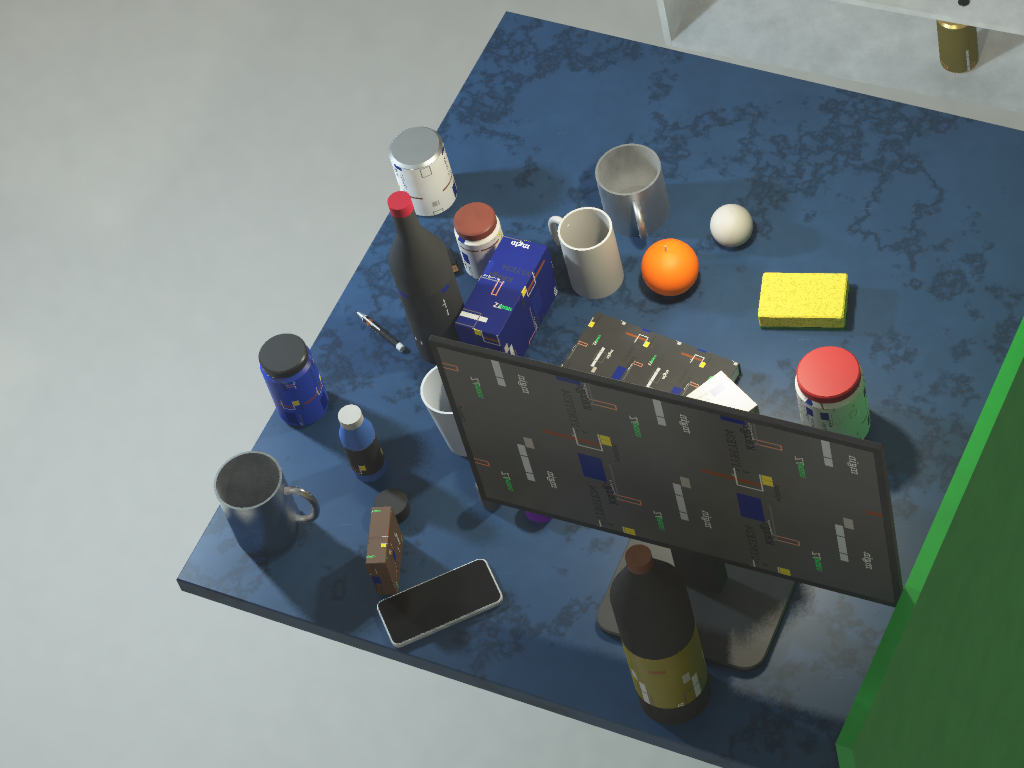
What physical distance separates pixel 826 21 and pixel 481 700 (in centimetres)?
143.5

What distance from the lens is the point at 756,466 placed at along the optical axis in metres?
3.366

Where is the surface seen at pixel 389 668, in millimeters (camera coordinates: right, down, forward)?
(-191, 444, 4706)

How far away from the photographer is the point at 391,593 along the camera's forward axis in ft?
12.342

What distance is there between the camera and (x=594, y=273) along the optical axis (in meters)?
3.932

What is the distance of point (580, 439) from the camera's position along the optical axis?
3474 millimetres

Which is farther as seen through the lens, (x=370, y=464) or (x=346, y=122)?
(x=346, y=122)

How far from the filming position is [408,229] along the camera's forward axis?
148.09 inches

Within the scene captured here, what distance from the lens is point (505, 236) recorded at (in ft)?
12.926

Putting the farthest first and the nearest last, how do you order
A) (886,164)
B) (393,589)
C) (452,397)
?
1. (886,164)
2. (393,589)
3. (452,397)

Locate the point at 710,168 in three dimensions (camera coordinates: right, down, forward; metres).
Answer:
(0.268, -0.291, 4.070)

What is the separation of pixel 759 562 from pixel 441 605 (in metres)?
0.427

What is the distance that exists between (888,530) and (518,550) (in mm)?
578

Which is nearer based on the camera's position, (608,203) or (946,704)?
(946,704)

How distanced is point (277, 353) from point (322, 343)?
0.529 ft

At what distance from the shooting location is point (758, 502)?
343.0cm

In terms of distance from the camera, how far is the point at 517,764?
14.986ft
